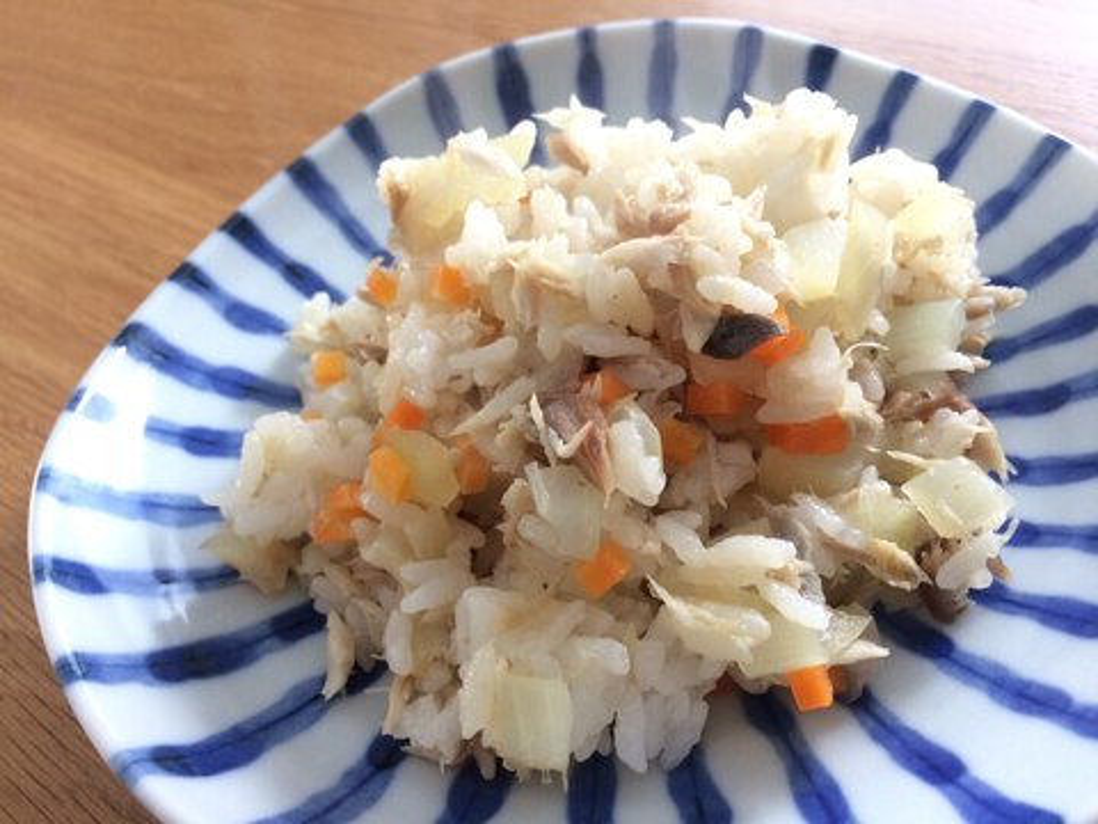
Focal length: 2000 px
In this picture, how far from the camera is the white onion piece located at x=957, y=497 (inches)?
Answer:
It's 12.0 inches away.
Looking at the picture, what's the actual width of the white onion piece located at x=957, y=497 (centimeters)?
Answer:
About 1.2 centimeters.
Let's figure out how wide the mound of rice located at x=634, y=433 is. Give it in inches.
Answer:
roughly 4.8 inches
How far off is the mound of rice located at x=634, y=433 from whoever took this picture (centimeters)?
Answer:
Around 29.6 centimeters.
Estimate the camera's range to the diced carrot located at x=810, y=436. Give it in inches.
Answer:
Around 12.2 inches.
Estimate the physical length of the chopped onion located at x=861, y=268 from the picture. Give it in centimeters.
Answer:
2.1 centimeters end to end.
